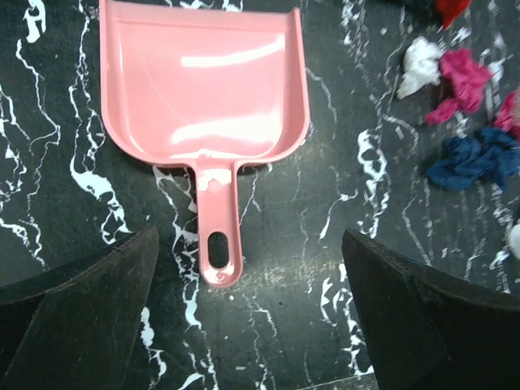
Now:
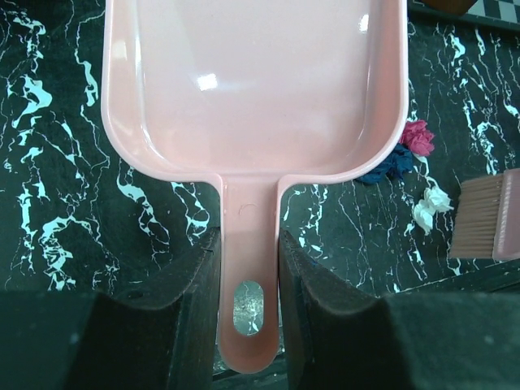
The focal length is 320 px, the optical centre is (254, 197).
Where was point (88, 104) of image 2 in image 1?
[30, 39]
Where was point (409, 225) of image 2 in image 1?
[501, 253]
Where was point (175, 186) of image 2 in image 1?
[159, 178]
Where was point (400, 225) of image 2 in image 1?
[488, 253]
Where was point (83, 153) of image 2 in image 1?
[18, 119]
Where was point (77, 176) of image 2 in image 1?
[8, 155]
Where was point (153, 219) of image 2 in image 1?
[123, 227]
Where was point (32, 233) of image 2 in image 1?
out of view
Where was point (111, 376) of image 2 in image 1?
on the gripper
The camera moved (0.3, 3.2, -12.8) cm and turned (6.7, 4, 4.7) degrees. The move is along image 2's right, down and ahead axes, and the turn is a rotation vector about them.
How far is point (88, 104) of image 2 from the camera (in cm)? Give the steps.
In image 1: (30, 39)
Lens distortion: small
With the camera's turn undone = (30, 39) rotated by (-6.7, -4, -4.7) degrees = (-4, 96)
Shift in x = -4 - 88 = -92 px
Pixels from centre = -4 - 254 = -258 px
Depth = (focal length · move right - pixels from centre · move ahead) / shift = (320 · 0.3 - (-258) · (-12.8)) / (-92) = (96 - 3302.4) / (-92) = -3206.4 / (-92) = 34.9 cm
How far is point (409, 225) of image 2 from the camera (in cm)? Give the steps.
In image 1: (501, 253)
Lens distortion: small
With the camera's turn undone = (501, 253) rotated by (-6.7, -4, -4.7) degrees = (477, 269)
Shift in x = 477 - 409 = 68 px
Pixels from centre = 477 - 254 = 223 px
Depth = (focal length · move right - pixels from centre · move ahead) / shift = (320 · 0.3 - 223 · (-12.8)) / 68 = (96 - (-2854.4)) / 68 = 2950.4 / 68 = 43.4 cm
